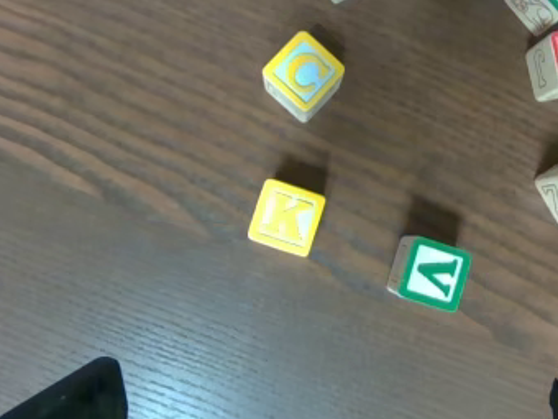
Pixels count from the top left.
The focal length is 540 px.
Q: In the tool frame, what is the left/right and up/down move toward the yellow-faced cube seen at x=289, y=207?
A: Left 2.1cm, down 4.2cm
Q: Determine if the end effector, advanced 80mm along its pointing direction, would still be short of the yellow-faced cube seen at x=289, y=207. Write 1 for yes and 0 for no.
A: 1
